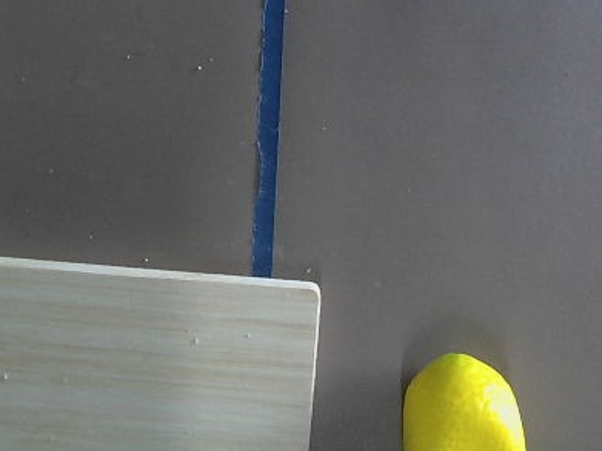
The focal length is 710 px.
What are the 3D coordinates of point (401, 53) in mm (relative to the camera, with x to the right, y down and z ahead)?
(48, -83, 335)

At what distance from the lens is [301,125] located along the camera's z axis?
1.117ft

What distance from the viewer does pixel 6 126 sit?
346mm

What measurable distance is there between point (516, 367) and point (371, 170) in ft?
0.392

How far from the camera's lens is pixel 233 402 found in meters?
0.345

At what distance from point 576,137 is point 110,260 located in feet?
0.765

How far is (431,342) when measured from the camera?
1.148 ft

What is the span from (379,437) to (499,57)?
19.4 cm

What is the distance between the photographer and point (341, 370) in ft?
1.156

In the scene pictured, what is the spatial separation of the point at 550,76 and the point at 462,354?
0.140 m

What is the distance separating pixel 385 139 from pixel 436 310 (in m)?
0.087

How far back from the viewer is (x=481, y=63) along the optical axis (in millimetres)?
334

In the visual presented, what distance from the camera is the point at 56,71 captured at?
34.2 centimetres

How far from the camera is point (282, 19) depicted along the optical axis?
335mm

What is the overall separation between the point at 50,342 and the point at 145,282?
52mm

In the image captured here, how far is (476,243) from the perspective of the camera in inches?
13.55

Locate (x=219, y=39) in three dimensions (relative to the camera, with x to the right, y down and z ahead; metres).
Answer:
(-0.039, -0.089, 0.337)

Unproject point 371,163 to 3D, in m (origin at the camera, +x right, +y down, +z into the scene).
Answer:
(0.034, -0.030, 0.341)
